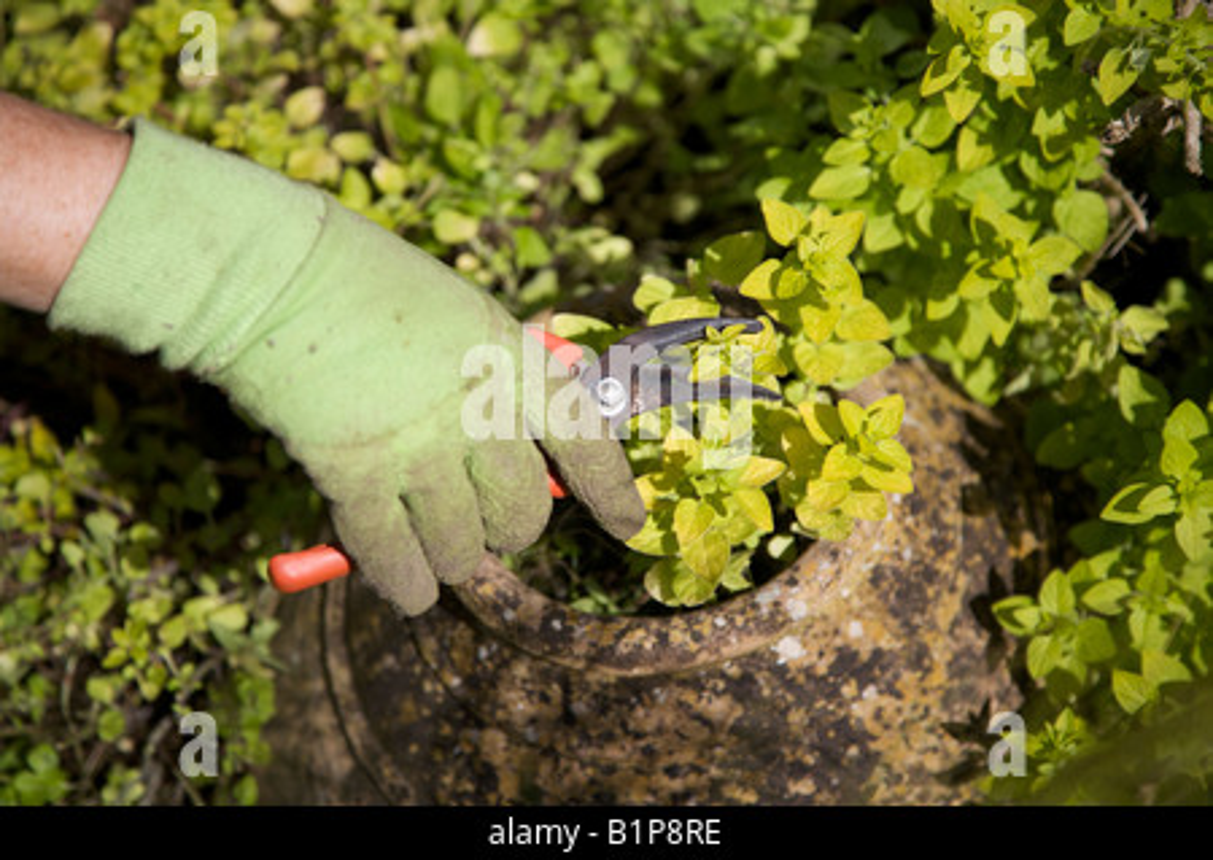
- 2 inches: is the glove cuff at 187,252 wider than that? (Y/N)
- Y
- Range to the red shear handle at 338,562?
- 20.4 inches
- Tell me the distance from the camera to the pruning shears at 610,394.
- 20.2 inches
